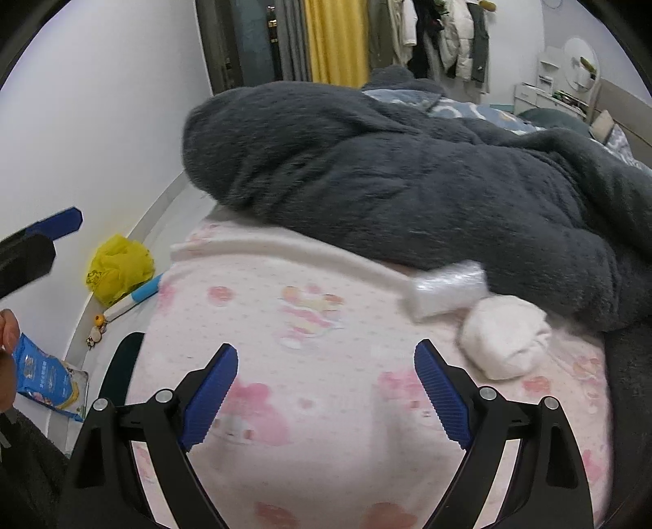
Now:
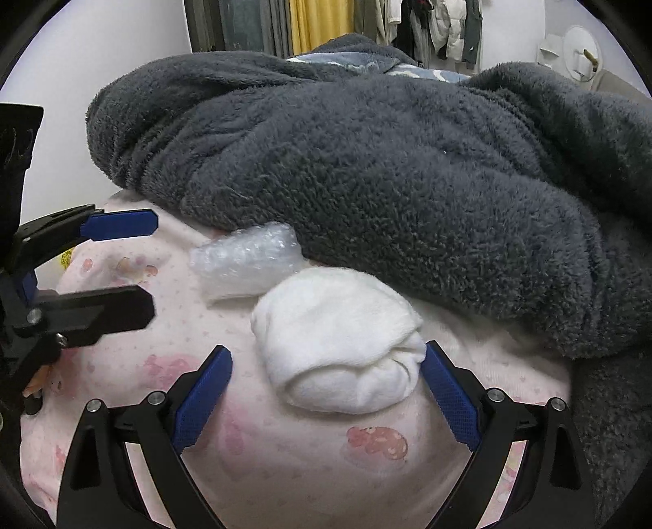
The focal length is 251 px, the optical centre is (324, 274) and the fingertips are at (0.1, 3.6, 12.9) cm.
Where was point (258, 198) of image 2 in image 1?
[450, 243]
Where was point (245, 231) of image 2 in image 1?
[449, 268]
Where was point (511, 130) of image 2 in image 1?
[566, 192]
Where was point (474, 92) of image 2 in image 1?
[538, 157]
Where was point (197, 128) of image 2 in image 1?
[357, 167]
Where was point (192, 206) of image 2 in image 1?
[370, 241]
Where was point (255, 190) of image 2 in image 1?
[448, 237]
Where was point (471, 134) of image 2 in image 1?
[550, 200]
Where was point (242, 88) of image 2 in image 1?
[374, 131]
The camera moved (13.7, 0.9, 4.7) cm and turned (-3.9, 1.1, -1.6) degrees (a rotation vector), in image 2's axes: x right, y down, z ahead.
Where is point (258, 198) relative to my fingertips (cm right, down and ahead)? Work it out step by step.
Same point in image 1: (450, 243)
Lens distortion: too large to triangulate
Estimated depth ≈ 13.5 cm
Right of the camera ≈ -3.8 cm
Down from the camera ≈ -4.3 cm
From the fingertips = (right, down, depth) - fingertips = (-3.8, -4.3, 13.5) - (0.1, 3.6, 12.9) = (-3.9, -7.9, 0.6) cm
Would closing now pinch that exact spot? no
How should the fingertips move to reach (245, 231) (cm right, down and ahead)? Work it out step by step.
Same point in image 1: (449, 268)
Lens distortion: too large to triangulate
Estimated depth ≈ 12.9 cm
Right of the camera ≈ -4.3 cm
Down from the camera ≈ -2.3 cm
From the fingertips = (right, down, depth) - fingertips = (-4.3, -2.3, 12.9) - (0.1, 3.6, 12.9) = (-4.4, -5.9, 0.0) cm
Would closing now pinch that exact spot? no
